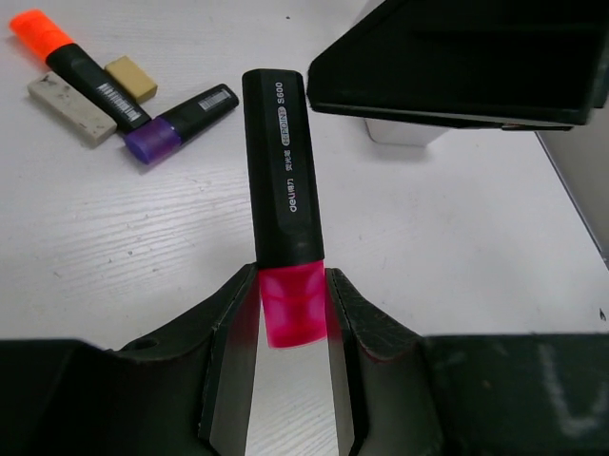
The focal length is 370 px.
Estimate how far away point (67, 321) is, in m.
0.220
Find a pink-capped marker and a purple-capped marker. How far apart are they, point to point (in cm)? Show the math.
Pink-capped marker: at (288, 237), depth ~ 13.6 cm
Purple-capped marker: at (166, 133), depth ~ 27.4 cm
Difference in the image plane ~ 12.4 cm
Depth difference = 27.4 - 13.6 = 13.8 cm
Straight-line distance = sqrt(difference in the image plane**2 + depth difference**2) = sqrt(12.4**2 + 13.8**2) = 18.6 cm
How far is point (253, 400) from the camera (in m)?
0.060
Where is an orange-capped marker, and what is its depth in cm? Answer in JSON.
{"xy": [34, 28], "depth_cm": 25.4}
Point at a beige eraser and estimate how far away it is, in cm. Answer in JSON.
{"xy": [124, 70], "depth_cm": 27.9}
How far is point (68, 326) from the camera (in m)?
0.220
